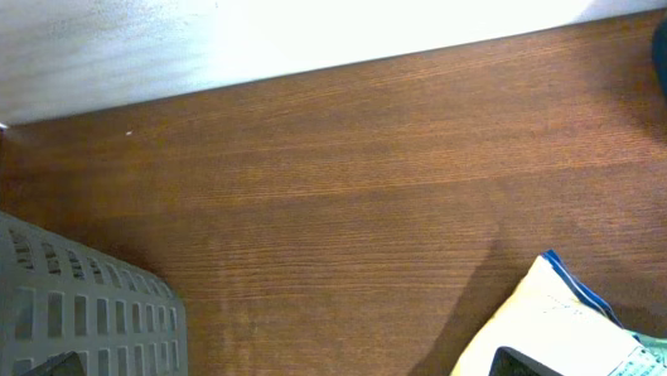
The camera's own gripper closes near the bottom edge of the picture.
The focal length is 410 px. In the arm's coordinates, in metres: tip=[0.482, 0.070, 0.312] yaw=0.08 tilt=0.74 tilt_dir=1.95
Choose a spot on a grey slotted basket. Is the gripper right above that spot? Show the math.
Grey slotted basket: at (80, 303)
Where the gripper would land: (374, 341)
Offset right in the picture ≈ -0.195 m
Offset up in the picture ≈ 0.026 m
Picture right, in the arm's axes = (cos(yaw), sin(yaw)) = (cos(0.08), sin(0.08)) = (0.997, 0.080)
Picture up, in the arm's axes = (-sin(yaw), cos(yaw)) = (-0.080, 0.997)
Move = offset right · picture right + offset up · picture up = -0.195 · (0.997, 0.080) + 0.026 · (-0.080, 0.997) = (-0.196, 0.010) m
Target = tip + move = (0.482, 0.070) + (-0.196, 0.010) = (0.286, 0.080) m
Length of the move = √((-0.196)² + 0.010²) = 0.196 m
Lined up (within 0.02 m)? 0.196 ≥ 0.02, so no
